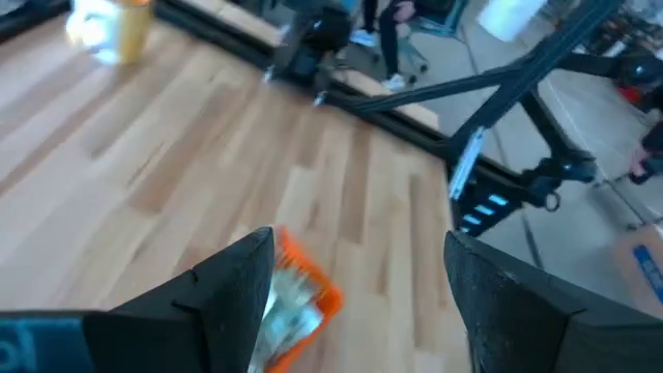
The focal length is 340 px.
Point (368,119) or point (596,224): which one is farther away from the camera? point (596,224)
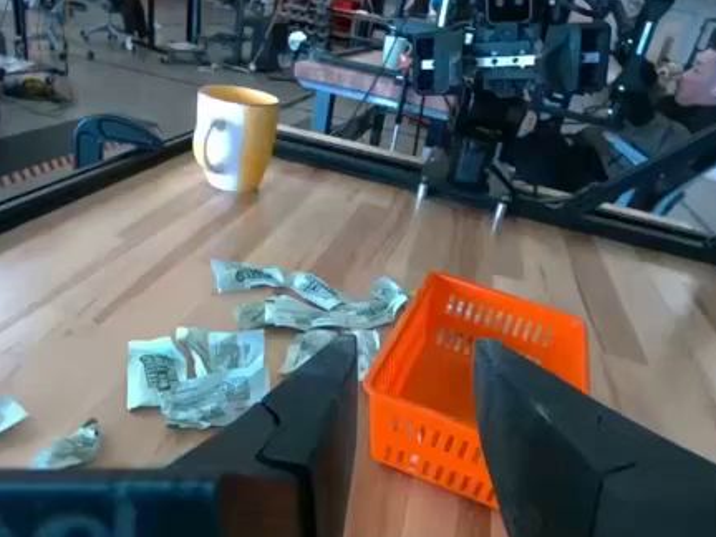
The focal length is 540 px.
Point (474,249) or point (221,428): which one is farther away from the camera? point (474,249)
